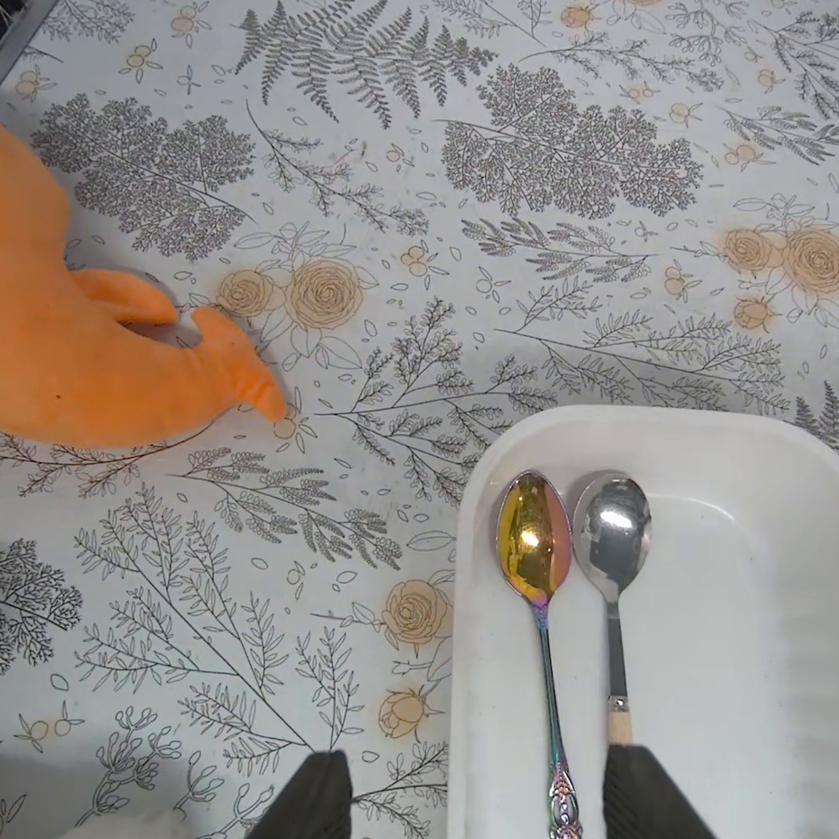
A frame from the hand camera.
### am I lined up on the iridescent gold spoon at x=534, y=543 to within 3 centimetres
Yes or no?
no

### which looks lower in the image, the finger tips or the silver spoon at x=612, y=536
the finger tips

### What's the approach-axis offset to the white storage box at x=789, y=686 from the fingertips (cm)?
12.2 centimetres

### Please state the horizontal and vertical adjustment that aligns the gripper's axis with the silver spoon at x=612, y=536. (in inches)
right by 2.5 inches; down by 2.3 inches

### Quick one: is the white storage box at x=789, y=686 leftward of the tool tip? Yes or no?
no

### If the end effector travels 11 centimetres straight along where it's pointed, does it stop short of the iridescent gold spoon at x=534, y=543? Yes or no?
yes

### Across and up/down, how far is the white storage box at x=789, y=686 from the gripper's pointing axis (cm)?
right by 14.4 centimetres; down by 11.8 centimetres

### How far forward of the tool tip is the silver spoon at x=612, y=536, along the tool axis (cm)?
14.7 centimetres

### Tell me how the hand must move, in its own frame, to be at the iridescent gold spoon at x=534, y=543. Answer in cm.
right by 2.9 centimetres; down by 6.0 centimetres; forward by 14.4 centimetres

